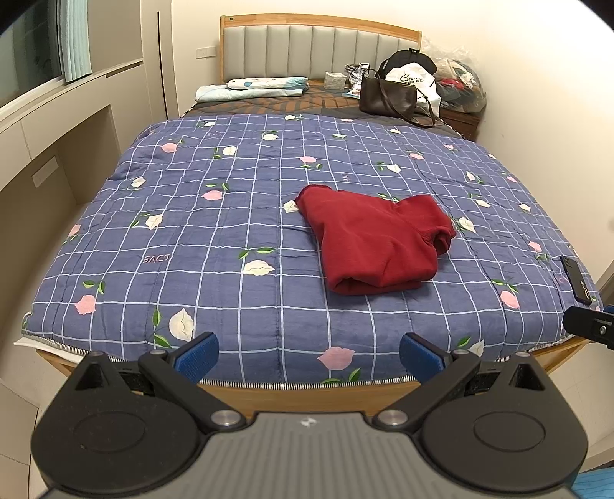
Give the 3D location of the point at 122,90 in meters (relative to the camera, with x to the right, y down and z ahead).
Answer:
(-1.123, -1.058, 1.184)

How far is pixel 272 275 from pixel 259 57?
193.3 centimetres

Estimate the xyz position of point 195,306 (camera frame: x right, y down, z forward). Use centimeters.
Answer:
(-18.4, 6.4, 43.1)

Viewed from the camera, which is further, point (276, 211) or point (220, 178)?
point (220, 178)

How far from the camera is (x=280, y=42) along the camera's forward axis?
5.140 ft

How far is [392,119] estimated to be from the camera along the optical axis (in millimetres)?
1268

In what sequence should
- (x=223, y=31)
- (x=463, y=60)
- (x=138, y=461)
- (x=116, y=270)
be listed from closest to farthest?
(x=138, y=461)
(x=116, y=270)
(x=223, y=31)
(x=463, y=60)

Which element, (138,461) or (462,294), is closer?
(138,461)

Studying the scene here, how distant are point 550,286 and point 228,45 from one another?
7.471 ft

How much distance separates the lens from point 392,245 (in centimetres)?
48.3

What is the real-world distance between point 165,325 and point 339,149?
73.8 centimetres

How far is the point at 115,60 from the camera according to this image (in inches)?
48.15

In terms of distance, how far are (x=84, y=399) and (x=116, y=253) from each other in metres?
0.560

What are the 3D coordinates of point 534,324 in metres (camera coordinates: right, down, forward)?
(0.472, 0.123, 0.452)

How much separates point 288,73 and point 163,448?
223.7cm

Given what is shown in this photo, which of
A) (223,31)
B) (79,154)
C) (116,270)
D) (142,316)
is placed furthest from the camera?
(223,31)

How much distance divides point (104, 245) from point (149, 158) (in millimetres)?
399

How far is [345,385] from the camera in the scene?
44.0 cm

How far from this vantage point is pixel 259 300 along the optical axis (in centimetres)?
45.1

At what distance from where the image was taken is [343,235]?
476mm

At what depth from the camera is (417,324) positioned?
1.456ft

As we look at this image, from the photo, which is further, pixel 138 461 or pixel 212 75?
pixel 212 75

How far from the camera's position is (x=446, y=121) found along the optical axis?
6.163 feet
